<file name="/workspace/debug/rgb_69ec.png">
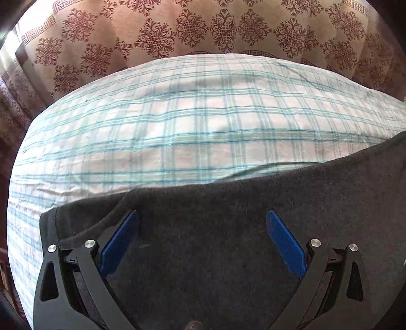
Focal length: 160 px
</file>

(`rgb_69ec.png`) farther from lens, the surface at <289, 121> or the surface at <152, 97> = The surface at <152, 97>.
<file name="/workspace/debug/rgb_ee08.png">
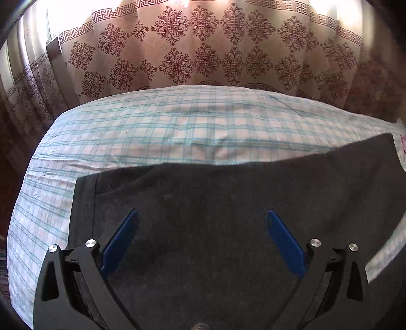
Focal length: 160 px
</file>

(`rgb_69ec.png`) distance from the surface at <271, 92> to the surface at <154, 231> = 19 centimeters.
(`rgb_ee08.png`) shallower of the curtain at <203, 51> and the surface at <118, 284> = The surface at <118, 284>.
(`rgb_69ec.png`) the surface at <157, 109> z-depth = 16 centimeters.
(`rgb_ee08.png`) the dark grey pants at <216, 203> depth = 16 centimeters.
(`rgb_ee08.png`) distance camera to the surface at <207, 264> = 13 centimeters.
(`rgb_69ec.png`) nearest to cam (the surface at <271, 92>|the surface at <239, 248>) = The surface at <239, 248>.
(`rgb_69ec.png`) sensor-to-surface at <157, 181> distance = 13 centimeters.
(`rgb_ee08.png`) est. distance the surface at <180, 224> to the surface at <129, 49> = 61 centimeters.
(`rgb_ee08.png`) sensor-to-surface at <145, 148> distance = 22 centimeters.
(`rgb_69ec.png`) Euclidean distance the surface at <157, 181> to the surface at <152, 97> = 11 centimeters.
